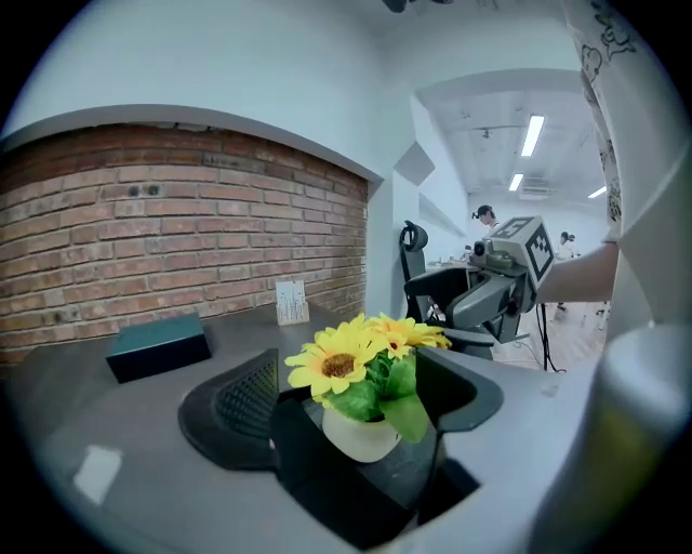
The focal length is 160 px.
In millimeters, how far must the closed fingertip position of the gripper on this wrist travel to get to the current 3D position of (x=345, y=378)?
35

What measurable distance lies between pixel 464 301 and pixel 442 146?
312.6 cm

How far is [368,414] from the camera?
128mm

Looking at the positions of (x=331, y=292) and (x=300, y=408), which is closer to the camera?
(x=300, y=408)

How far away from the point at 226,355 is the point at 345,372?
0.352m

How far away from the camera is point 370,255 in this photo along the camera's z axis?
3.462 ft

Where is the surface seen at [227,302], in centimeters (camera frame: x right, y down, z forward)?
(-44.0, 10.7, 51.2)

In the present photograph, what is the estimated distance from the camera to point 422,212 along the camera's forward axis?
1.872 metres

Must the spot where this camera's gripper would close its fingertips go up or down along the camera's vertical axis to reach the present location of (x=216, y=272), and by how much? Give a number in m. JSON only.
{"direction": "up", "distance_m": 0.057}

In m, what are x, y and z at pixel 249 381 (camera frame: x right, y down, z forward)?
(-0.041, 0.045, 0.054)

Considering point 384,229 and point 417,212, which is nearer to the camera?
point 384,229

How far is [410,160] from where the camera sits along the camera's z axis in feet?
2.798

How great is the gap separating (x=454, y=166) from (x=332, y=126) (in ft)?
11.566

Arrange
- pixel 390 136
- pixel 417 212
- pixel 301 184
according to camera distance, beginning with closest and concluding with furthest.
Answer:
1. pixel 301 184
2. pixel 390 136
3. pixel 417 212

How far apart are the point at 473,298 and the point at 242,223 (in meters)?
0.665

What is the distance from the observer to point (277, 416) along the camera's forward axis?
0.563 ft

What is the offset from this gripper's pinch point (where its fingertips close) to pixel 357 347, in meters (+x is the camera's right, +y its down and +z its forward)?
(0.001, 0.021, 0.043)

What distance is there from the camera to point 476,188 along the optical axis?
3.850 meters

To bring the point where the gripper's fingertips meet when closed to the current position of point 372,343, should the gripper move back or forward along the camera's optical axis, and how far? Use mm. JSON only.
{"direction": "forward", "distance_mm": 42}

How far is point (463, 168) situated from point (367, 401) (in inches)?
190.60

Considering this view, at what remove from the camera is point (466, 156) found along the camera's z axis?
2.554 m

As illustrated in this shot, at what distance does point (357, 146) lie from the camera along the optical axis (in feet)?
2.311

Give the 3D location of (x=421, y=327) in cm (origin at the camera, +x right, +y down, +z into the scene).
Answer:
(8.1, 6.1, 16.8)

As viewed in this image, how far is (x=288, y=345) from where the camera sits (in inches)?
14.99

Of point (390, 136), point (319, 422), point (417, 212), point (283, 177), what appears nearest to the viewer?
point (319, 422)

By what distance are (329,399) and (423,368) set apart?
0.109m

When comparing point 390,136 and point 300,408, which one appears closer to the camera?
point 300,408
